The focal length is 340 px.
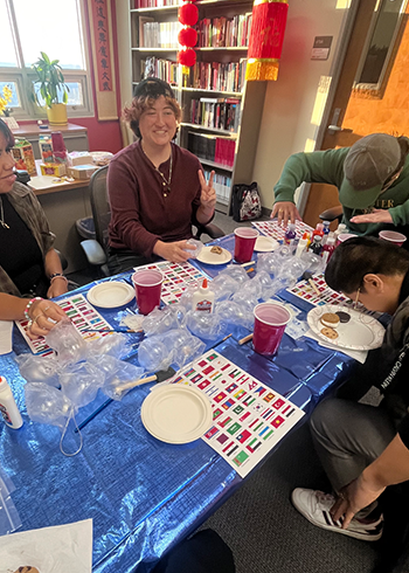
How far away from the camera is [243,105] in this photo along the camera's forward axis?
141 inches

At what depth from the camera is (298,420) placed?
88cm

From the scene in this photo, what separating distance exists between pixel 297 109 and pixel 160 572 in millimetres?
3820

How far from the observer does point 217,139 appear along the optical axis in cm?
408

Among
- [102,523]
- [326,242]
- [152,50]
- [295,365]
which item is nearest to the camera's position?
[102,523]

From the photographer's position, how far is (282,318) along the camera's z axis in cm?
104

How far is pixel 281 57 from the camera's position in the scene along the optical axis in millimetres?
3471

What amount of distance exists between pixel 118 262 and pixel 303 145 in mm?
2617

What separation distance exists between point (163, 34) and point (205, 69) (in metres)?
0.88

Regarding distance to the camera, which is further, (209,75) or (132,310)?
(209,75)

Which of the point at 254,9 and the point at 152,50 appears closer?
the point at 254,9

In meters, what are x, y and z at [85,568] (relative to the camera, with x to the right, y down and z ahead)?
(-0.21, 0.50, 0.57)

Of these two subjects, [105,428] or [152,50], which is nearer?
[105,428]

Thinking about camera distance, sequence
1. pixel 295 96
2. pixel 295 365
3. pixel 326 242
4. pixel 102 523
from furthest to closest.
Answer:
pixel 295 96
pixel 326 242
pixel 295 365
pixel 102 523

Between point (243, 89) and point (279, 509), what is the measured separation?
11.8 ft

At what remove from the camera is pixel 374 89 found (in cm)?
304

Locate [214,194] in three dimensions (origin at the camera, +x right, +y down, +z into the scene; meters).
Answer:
(0.05, -0.52, 2.00)

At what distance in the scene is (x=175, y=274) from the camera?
145cm

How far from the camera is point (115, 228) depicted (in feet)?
6.03

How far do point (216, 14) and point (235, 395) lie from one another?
4371 millimetres

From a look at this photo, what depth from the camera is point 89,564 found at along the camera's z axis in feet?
1.88

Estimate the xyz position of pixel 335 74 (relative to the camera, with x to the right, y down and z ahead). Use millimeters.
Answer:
(1159, -1864, 3151)

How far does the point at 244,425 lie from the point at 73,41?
223 inches
